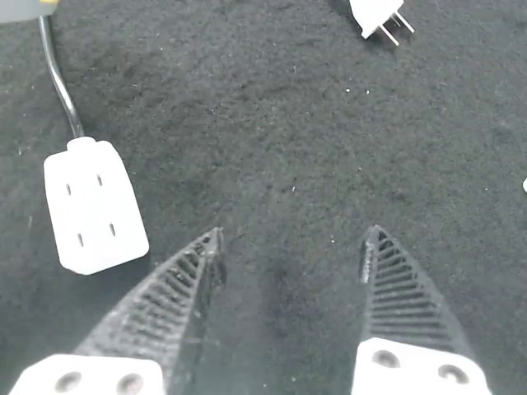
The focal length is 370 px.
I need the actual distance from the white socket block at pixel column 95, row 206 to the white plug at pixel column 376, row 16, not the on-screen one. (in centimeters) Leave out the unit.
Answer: 16.2
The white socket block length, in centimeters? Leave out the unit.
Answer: 5.3
